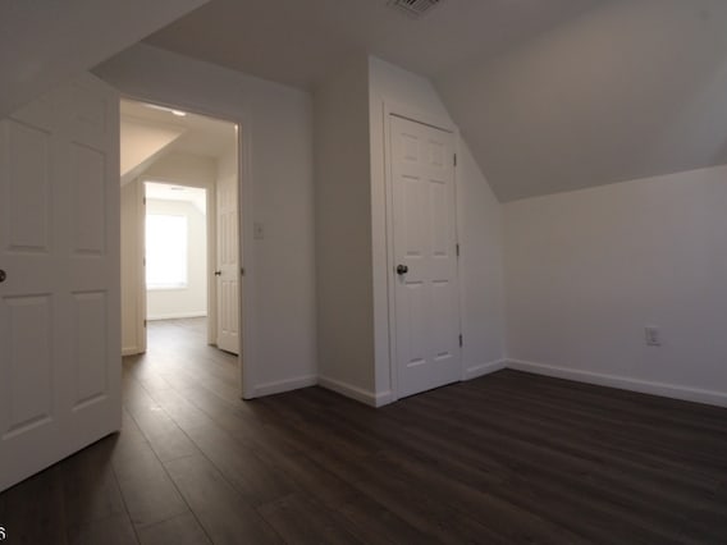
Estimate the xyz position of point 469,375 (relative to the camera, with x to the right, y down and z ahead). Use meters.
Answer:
(0.85, 0.83, 3.10)

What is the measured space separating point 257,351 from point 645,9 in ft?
10.0

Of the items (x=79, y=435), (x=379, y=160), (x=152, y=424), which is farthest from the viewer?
(x=379, y=160)

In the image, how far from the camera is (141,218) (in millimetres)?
4316

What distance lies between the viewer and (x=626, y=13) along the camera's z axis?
6.91 ft

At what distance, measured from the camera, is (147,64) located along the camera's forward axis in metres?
2.29

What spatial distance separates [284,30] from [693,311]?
3.11 m

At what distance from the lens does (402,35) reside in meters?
2.36

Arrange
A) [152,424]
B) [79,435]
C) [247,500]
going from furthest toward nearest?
1. [152,424]
2. [79,435]
3. [247,500]

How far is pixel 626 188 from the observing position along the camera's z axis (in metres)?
2.77

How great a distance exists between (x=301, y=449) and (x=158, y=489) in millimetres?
635

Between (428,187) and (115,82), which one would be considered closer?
(115,82)

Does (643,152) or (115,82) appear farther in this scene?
(643,152)

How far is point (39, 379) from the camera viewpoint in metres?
1.62

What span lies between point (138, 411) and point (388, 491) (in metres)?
1.81

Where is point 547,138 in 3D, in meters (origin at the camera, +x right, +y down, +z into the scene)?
(1.36, -0.99, 2.86)

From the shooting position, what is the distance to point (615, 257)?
2832 mm

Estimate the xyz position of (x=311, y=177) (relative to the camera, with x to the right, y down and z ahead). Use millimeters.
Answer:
(-426, -774, 3029)

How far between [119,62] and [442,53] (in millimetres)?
2052

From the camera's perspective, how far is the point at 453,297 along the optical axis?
3.03m

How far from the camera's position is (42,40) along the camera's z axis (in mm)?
737

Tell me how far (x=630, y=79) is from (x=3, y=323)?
3.48 m

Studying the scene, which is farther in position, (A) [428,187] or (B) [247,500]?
(A) [428,187]
